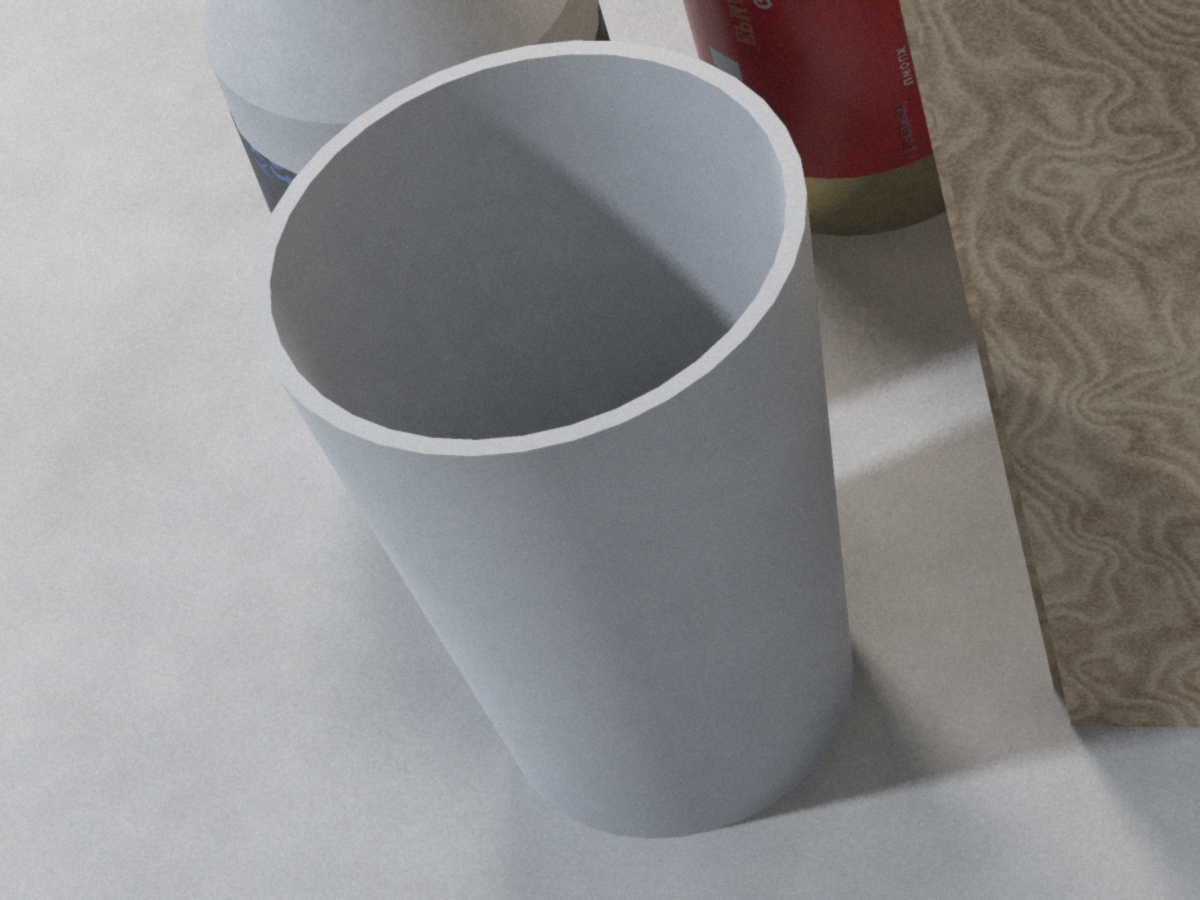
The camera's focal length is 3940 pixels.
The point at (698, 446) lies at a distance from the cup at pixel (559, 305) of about 8.0 centimetres.
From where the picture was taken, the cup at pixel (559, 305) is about 63.7 centimetres away.
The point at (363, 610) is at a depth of 68.7 centimetres.
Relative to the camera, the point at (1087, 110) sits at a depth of 53.1 centimetres.
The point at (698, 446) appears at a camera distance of 56.3 centimetres.
